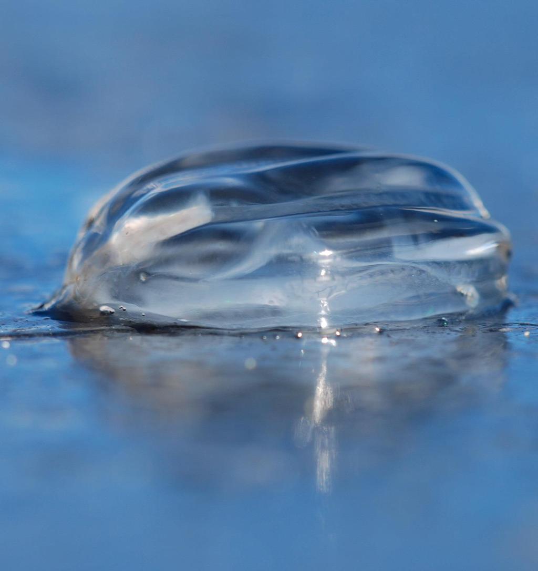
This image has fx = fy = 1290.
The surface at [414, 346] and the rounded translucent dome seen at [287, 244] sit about 1.2 centimetres from each other.
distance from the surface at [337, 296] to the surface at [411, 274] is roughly 0.6 centimetres
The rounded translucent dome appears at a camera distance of 8.5 centimetres.
